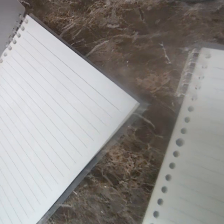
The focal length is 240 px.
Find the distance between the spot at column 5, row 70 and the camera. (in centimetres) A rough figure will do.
30 cm
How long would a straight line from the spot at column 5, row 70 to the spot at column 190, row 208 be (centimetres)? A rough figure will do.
25 cm
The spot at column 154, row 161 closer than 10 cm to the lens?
No
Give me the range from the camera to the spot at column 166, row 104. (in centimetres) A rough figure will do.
23 cm
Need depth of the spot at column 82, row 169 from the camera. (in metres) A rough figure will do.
0.23 m
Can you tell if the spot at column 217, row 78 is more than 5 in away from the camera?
Yes
